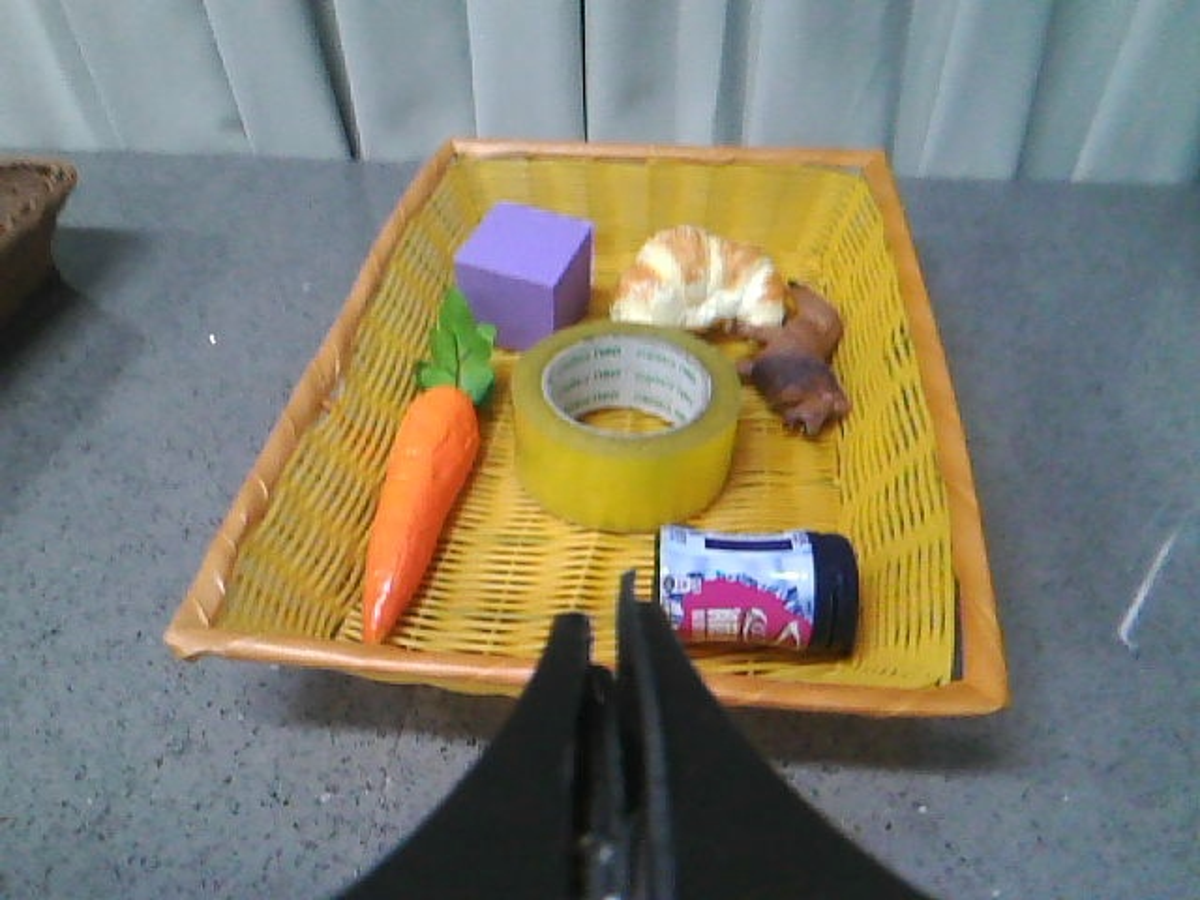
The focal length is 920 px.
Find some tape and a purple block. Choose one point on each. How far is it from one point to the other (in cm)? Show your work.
Tape: pixel (606, 479), depth: about 40.9 cm
Purple block: pixel (522, 267), depth: about 49.7 cm
Gap in the image plane: about 11.8 cm
Depth gap = 49.7 - 40.9 = 8.8 cm
Distance = sqrt(gap in the image plane^2 + depth gap^2) = sqrt(11.8^2 + 8.8^2) = 14.7 cm
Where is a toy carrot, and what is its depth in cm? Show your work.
Position in the image: (435, 445)
Opposite edges: (389, 459), (463, 484)
Size in pixels = sqrt((463 - 389)^2 + (484 - 459)^2) = 78 px
True size: about 3.7 cm
Depth = focal length * true size / size in pixels = 920 * 3.7 / 78 = 43.6 cm
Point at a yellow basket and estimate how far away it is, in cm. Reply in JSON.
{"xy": [885, 477], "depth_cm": 42.1}
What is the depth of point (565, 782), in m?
0.076
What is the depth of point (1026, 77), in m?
0.670
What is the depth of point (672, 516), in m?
0.431
